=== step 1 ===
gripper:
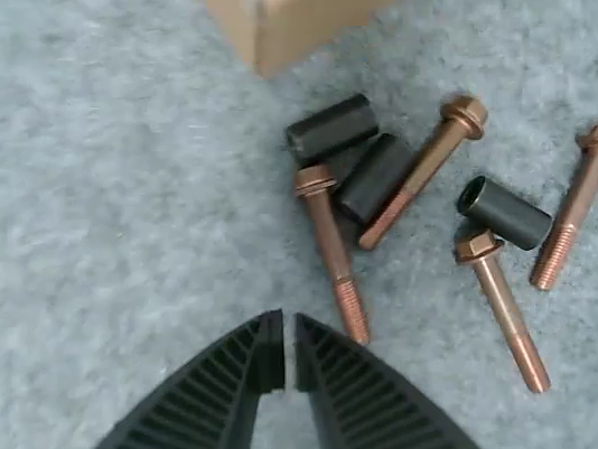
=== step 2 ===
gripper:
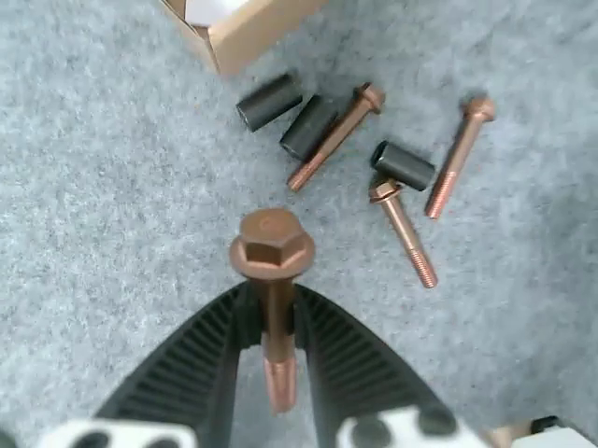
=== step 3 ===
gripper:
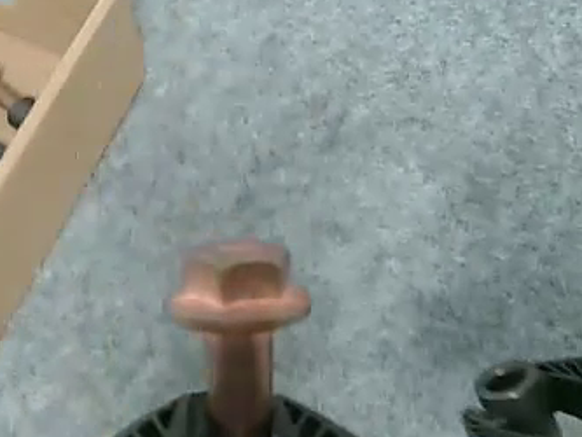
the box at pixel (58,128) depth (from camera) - 33.9 centimetres
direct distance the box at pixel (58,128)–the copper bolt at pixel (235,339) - 24.9 centimetres
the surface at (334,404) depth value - 33.8 centimetres
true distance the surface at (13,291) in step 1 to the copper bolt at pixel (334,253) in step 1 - 12.4 centimetres
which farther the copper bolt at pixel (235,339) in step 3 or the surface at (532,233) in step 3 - the surface at (532,233) in step 3
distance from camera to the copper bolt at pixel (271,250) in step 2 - 10.3 centimetres
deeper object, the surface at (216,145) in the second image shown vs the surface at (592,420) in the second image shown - the surface at (592,420) in the second image shown
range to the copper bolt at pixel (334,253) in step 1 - 20.1 centimetres
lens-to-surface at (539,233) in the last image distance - 38.1 centimetres
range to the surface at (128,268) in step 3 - 36.7 centimetres
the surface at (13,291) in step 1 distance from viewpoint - 19.7 centimetres
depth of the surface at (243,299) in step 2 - 11.5 centimetres
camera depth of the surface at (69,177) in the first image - 20.1 centimetres
